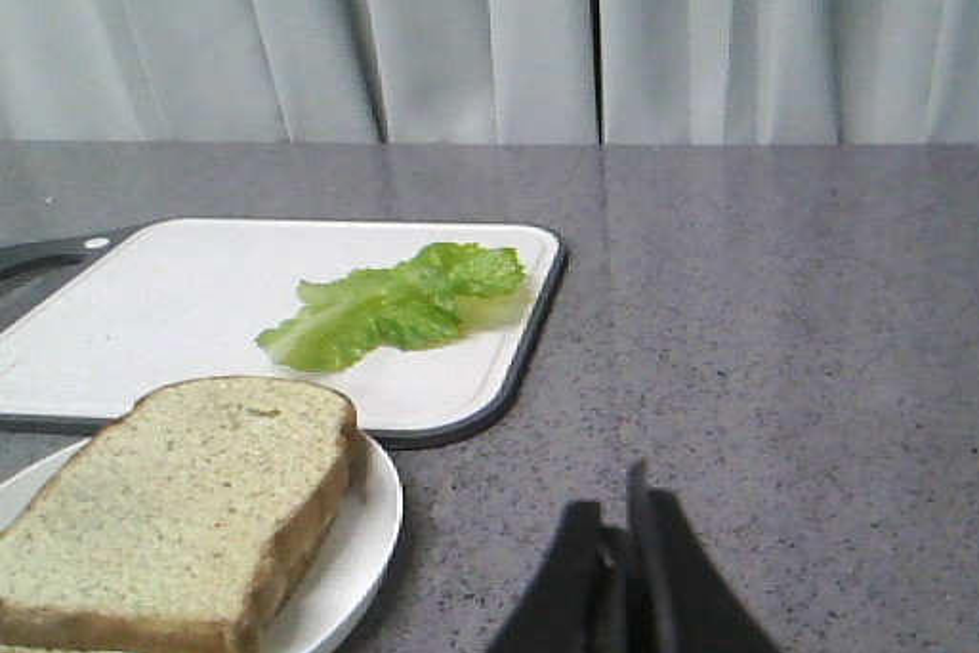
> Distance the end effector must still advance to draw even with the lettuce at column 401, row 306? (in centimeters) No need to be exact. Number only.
40
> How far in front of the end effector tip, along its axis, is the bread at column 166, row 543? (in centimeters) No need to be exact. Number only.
19
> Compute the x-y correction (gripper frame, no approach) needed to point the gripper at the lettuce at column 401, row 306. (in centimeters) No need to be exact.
left 12, down 11
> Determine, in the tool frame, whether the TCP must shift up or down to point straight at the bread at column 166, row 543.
down
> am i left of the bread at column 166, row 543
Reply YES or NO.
NO
